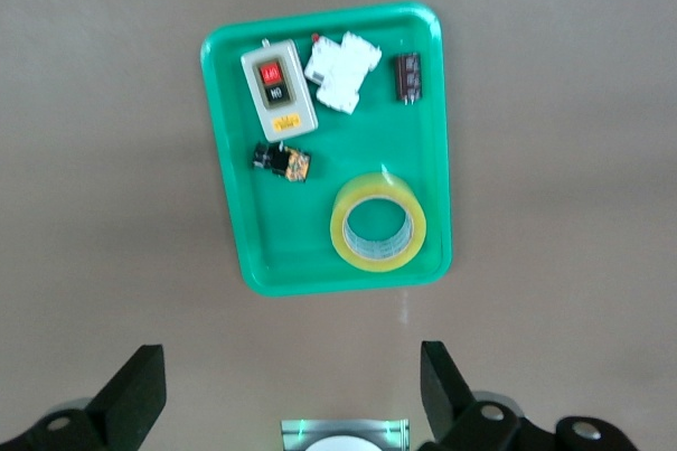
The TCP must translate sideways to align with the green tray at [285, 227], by 3.8 cm to the left.
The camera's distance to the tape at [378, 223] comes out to 55.3 cm.
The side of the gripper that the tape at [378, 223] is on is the right.
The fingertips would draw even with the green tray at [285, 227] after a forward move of 39.6 cm.
